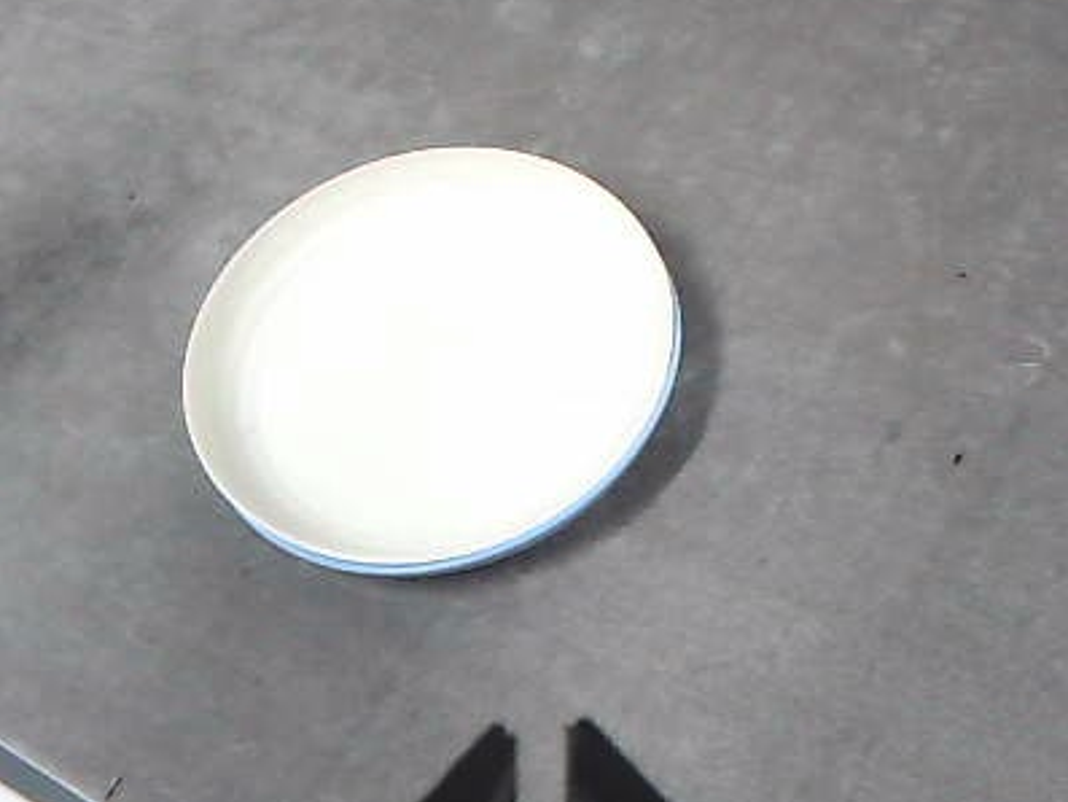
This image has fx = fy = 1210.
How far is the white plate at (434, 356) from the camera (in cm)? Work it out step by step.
True span ≈ 20.0 cm
Edges: (207, 473), (655, 249)
Span in pixels = √((655 - 207)² + (473 - 249)²) = 501 px
Depth = focal length × true span / span in pixels = 1210 × 20.0 / 501 = 48.3 cm
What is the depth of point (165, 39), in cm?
69.2
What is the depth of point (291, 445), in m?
0.500
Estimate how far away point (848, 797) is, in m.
0.385
